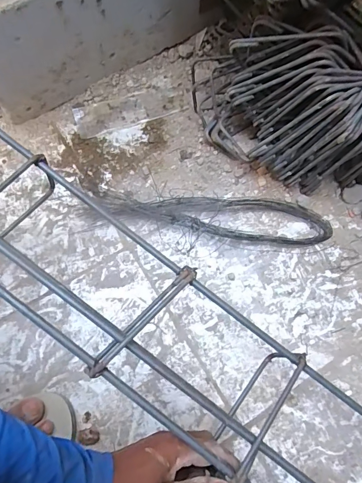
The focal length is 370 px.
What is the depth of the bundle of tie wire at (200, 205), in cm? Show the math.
Opposite edges: (104, 206), (331, 227)
Physical size ~ 35.8 cm
Size in the image = sqrt((331 - 104)**2 + (227 - 206)**2) = 228 px
Depth = focal length * physical size / size in the image = 370 * 35.8 / 228 = 58.1 cm
